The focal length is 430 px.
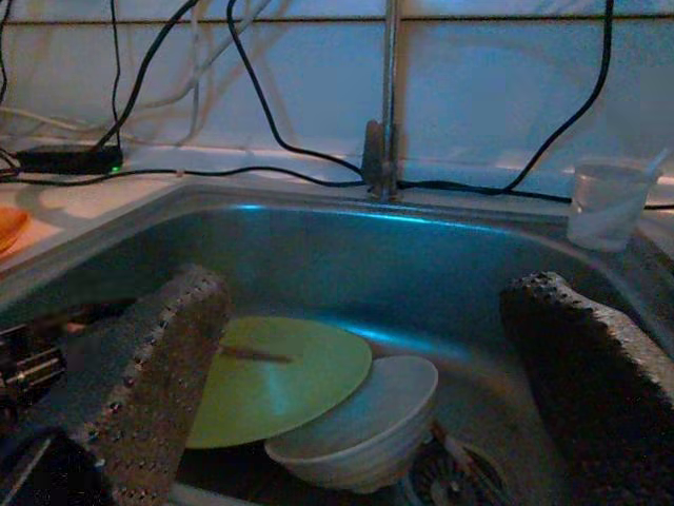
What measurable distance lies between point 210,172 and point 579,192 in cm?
46.2

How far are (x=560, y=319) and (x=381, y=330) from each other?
444 mm

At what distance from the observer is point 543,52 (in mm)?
445

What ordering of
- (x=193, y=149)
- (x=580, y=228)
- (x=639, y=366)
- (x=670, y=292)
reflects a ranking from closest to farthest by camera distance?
(x=639, y=366) → (x=670, y=292) → (x=580, y=228) → (x=193, y=149)

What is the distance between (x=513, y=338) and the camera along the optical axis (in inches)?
3.79

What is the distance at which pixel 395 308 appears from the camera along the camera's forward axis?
0.50 meters

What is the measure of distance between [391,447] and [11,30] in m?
0.74

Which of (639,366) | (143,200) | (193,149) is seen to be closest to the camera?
(639,366)

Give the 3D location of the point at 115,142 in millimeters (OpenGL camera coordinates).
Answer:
(-338, 161, -639)

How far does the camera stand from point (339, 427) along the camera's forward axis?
0.37 m

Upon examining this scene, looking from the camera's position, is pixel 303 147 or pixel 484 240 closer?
pixel 484 240

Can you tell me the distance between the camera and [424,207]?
48.0 centimetres

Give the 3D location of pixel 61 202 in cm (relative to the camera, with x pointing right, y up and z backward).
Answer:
(-33.6, 5.5, -51.0)

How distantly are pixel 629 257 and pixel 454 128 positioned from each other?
9.26 inches

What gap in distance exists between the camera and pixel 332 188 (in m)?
0.55

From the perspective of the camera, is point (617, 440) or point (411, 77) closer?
point (617, 440)

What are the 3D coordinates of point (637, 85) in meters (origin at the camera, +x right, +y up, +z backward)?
(0.309, 0.167, -0.433)

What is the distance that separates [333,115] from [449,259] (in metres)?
0.23

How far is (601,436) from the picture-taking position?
0.07m

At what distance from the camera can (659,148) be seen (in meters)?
0.46

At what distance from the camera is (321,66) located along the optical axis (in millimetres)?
505

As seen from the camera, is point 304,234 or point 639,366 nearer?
point 639,366

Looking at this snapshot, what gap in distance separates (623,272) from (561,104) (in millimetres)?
207
